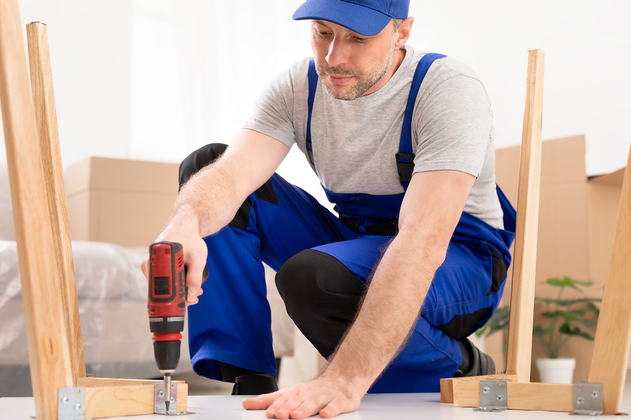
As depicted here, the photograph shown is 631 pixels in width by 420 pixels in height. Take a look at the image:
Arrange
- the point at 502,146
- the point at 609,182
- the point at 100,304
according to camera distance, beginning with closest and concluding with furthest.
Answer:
the point at 100,304, the point at 609,182, the point at 502,146

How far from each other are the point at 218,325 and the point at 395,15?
74cm

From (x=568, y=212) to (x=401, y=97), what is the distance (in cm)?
138

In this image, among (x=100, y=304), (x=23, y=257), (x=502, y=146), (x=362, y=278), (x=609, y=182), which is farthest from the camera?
(x=502, y=146)

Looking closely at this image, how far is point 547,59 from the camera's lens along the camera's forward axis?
296 centimetres

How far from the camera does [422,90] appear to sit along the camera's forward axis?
1.36 m

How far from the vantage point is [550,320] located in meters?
2.54

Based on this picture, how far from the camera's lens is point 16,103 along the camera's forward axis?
2.52 ft

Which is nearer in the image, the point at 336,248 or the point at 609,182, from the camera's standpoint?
the point at 336,248

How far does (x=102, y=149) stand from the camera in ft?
11.4

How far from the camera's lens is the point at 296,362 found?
247 centimetres

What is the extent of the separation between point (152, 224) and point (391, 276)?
1.86m

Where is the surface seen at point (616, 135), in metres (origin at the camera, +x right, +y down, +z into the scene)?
(1.24, -0.31, 2.71)

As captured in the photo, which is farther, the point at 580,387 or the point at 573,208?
the point at 573,208

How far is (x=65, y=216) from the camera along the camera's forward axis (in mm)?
1104

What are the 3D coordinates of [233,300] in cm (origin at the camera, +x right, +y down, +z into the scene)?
(-18, 20, 142)

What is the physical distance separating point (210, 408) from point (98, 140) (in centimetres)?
275

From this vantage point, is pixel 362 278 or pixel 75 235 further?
pixel 75 235

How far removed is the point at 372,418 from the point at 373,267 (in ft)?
1.48

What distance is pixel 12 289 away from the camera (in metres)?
1.85

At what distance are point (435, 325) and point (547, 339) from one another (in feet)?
4.58

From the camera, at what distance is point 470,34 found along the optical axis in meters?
3.22

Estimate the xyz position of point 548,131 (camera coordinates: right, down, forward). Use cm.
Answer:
(104, -35, 293)
